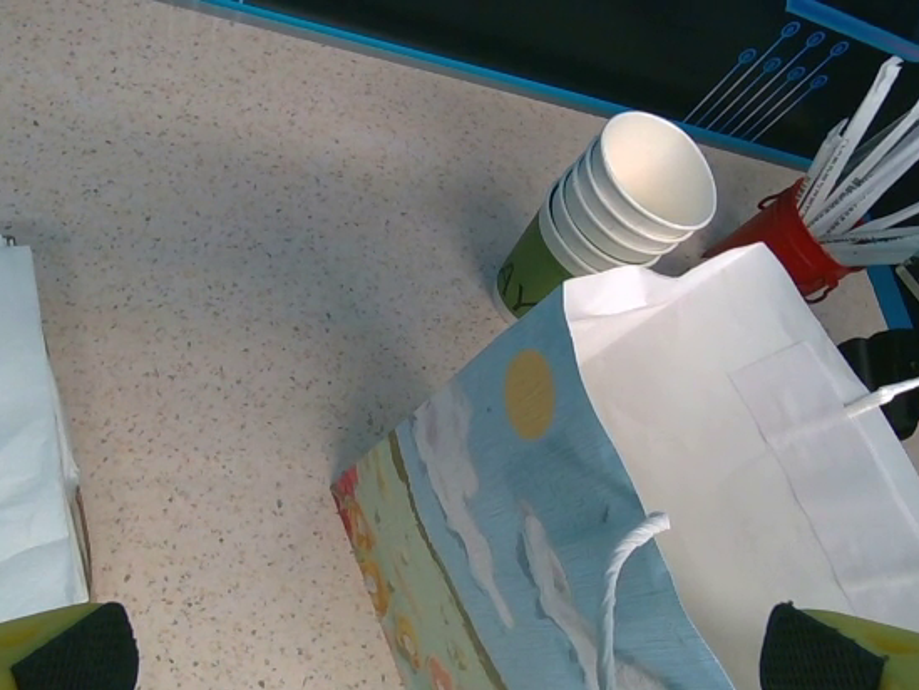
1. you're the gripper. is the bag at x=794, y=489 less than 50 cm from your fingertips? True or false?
true
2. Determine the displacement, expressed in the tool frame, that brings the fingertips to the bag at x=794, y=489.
15.0 cm to the right, 8.9 cm down, 16.8 cm forward
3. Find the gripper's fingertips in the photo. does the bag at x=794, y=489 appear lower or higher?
higher
